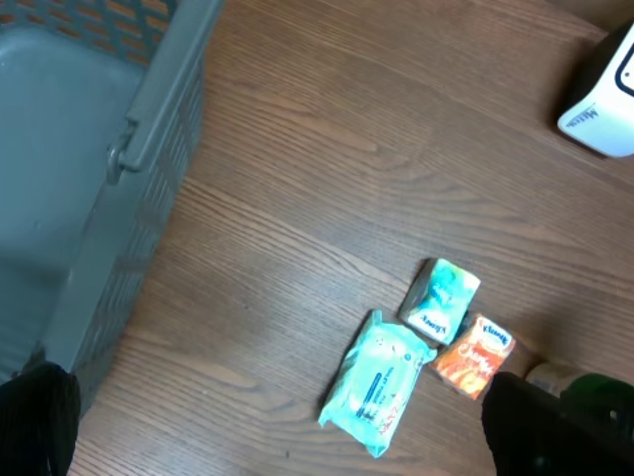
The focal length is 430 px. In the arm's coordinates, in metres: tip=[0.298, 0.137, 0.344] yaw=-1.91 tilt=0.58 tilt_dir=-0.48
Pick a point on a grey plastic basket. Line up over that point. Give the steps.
Grey plastic basket: at (28, 105)
Going straight down, the gripper lands at: (246, 312)
Offset right in the image: about -0.220 m
Offset up in the image: about 0.203 m
Image right, in the arm's axes = (cos(yaw), sin(yaw)) = (cos(-1.91), sin(-1.91)) = (-0.333, -0.943)
Image up, in the arm's axes = (-sin(yaw), cos(yaw)) = (0.943, -0.333)
Move = offset right * image right + offset up * image up = -0.220 * (-0.333, -0.943) + 0.203 * (0.943, -0.333) = (0.265, 0.140) m
New position = tip + move = (0.298, 0.137) + (0.265, 0.140) = (0.563, 0.277) m
Length of the move = sqrt(0.265^2 + 0.140^2) = 0.300 m
Already lined up (within 0.02 m)? 0.300 >= 0.02, so no
